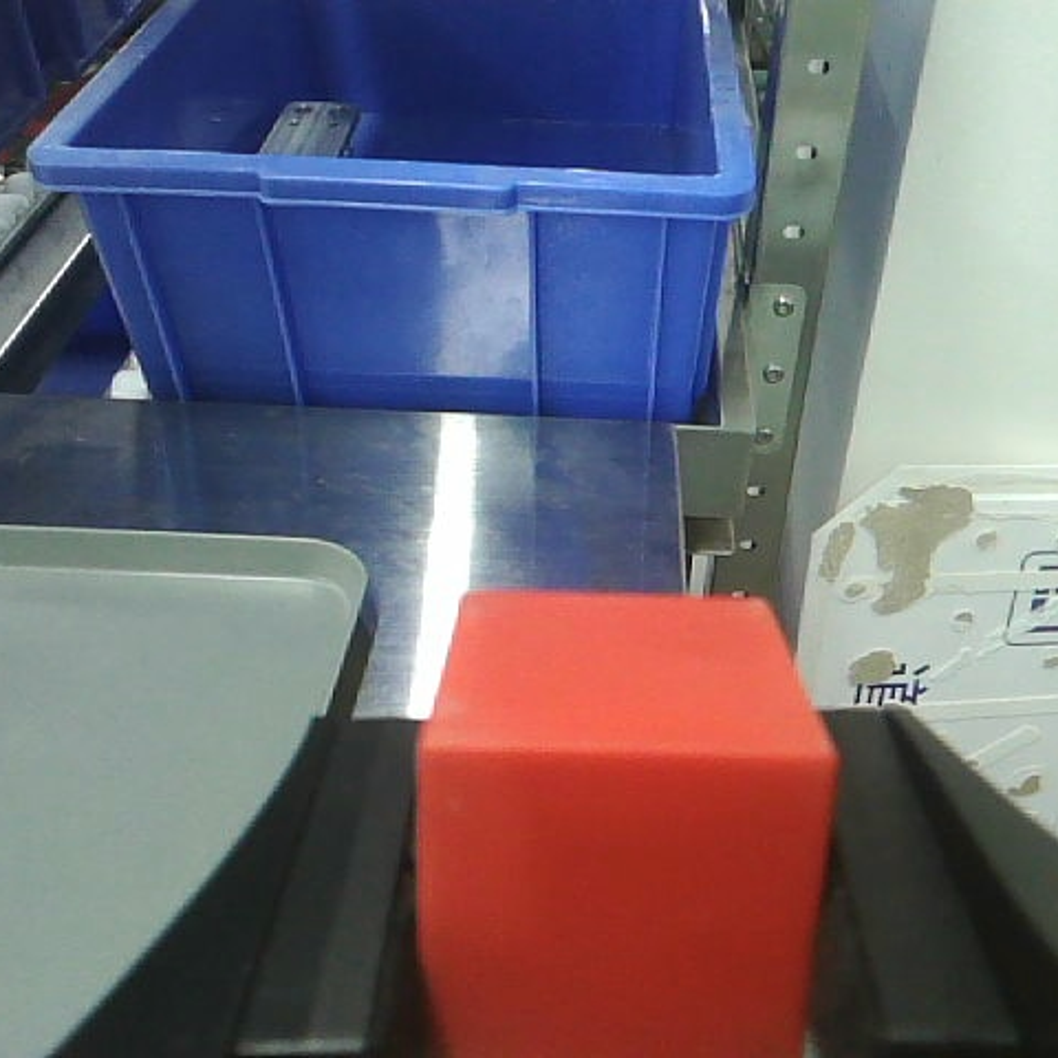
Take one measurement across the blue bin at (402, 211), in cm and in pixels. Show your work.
True size ~ 32.6 cm
Opposite edges: (84, 211), (748, 211)
Apparent size = 748 - 84 = 664 px
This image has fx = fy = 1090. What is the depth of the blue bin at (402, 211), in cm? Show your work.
Depth = focal length * true size / apparent size = 1090 * 32.6 / 664 = 53.5 cm
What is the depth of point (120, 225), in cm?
54.6
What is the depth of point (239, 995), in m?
0.073
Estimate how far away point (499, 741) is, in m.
0.081
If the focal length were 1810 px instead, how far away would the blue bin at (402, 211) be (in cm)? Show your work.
Depth = focal length * true size / apparent size = 1810 * 32.6 / 664 = 88.9 cm
